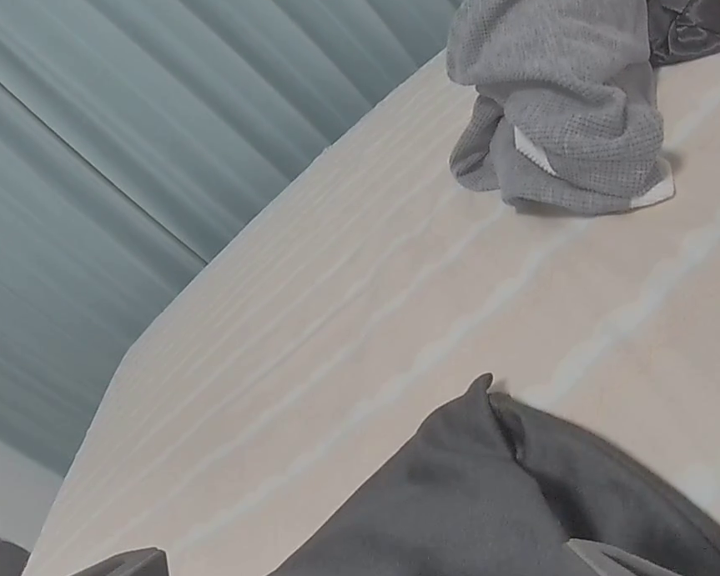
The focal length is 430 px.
Measured from the camera, the farther of the spot at (490, 367) and the spot at (282, 343) is the spot at (282, 343).
The spot at (411, 35) lies at a distance from the spot at (229, 104) of about 0.61 m.
The range from the camera to the spot at (411, 35) is 1.28 m.
Of the spot at (33, 466) and the spot at (358, 69), the one with the larger depth is the spot at (33, 466).
The estimated distance from the spot at (33, 466) to the spot at (490, 367) is 2.70 m.
The z-distance from the camera to the spot at (229, 104) is 1.30 m.
Looking through the camera, the spot at (245, 91) is about 1.29 m away.
